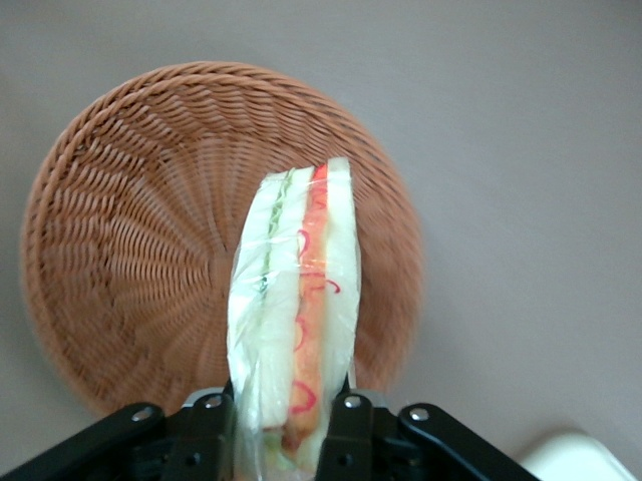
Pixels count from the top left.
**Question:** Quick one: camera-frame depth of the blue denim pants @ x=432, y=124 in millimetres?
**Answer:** can't see any blue denim pants

